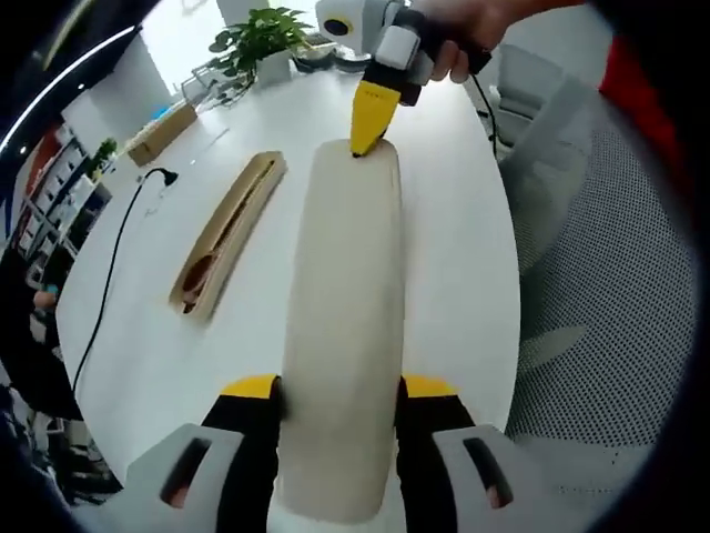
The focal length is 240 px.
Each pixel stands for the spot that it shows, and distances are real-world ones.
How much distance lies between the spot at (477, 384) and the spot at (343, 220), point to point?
5.7 inches.

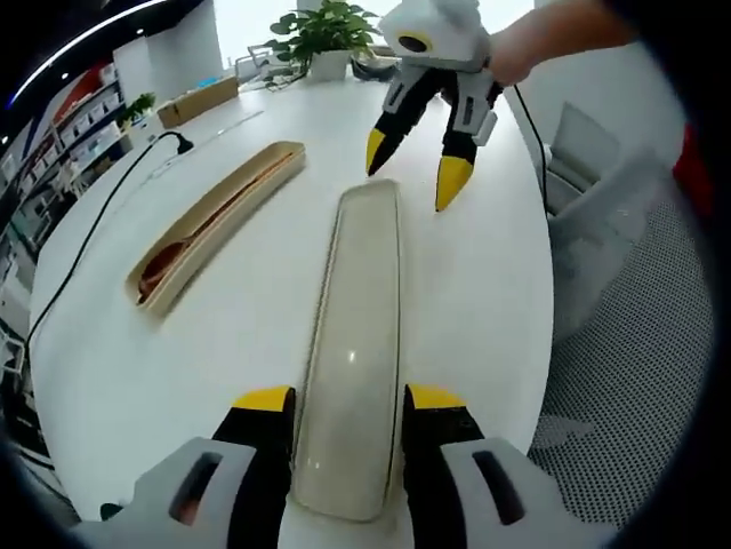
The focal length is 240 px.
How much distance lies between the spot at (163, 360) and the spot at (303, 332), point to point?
4.4 inches.

